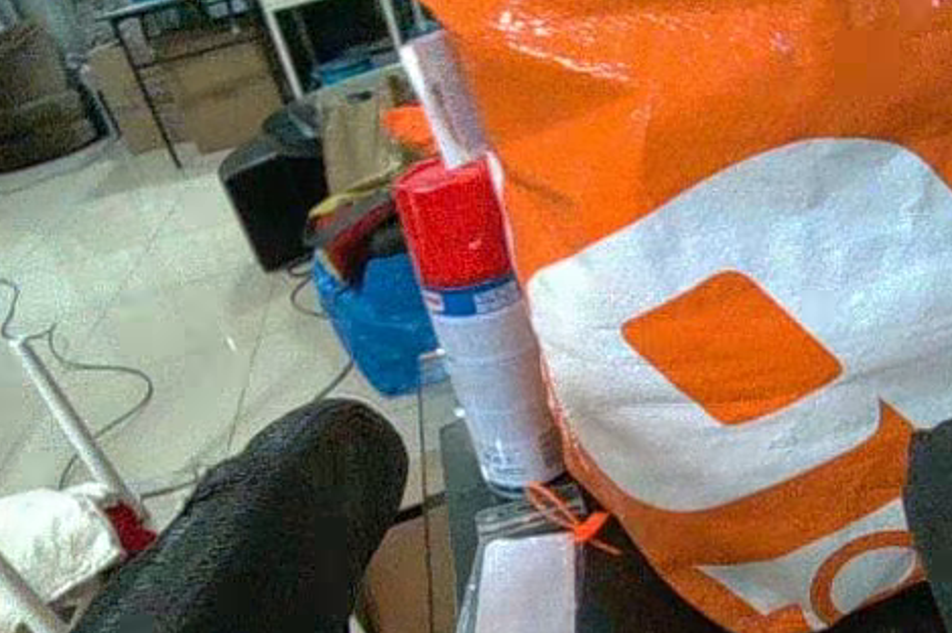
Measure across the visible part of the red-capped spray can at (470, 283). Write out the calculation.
Real span ≈ 18.0 cm
Edge pixels: (434, 158), (527, 482)
Apparent span = √((527 − 434)² + (482 − 158)²) = 337 px
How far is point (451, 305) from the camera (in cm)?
40.0
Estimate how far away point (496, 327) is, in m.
0.404
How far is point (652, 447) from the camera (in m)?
0.313
